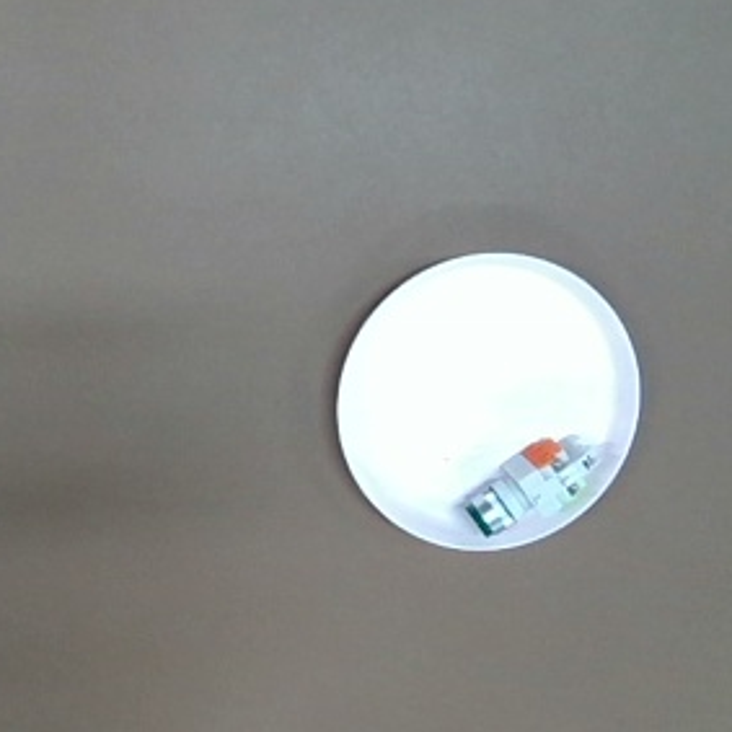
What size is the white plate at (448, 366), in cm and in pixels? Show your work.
True size ~ 18.7 cm
Edge pixels: (337, 402), (640, 402)
Apparent size = 640 - 337 = 303 px
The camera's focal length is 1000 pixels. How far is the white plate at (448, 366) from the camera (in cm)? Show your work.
Distance = focal length * true size / apparent size = 1000 * 18.7 / 303 = 61.7 cm
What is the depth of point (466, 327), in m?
0.611
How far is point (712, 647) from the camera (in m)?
0.664
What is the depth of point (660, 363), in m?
0.623
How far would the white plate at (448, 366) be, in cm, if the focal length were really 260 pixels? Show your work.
Distance = focal length * true size / apparent size = 260 * 18.7 / 303 = 16.0 cm
